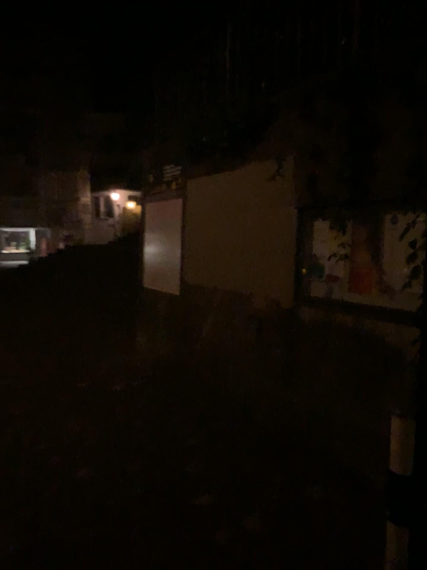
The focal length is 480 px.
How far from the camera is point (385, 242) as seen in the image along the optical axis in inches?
101

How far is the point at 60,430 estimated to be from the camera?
11.6ft

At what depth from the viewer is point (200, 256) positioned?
4.27m

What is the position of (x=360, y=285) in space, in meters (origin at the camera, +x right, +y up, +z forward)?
(0.83, -0.04, 2.70)

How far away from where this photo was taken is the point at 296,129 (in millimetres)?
2906

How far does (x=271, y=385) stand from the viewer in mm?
3365

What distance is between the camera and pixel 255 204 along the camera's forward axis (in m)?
3.52

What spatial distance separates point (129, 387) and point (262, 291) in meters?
1.72

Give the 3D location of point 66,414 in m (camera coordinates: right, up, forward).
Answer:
(-1.16, -1.08, 3.81)

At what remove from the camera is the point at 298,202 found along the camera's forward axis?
310cm

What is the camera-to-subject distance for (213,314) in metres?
4.06

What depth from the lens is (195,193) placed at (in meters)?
4.36

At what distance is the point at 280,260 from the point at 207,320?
3.71 ft

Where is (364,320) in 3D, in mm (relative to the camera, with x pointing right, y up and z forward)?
(839, -231, 2643)
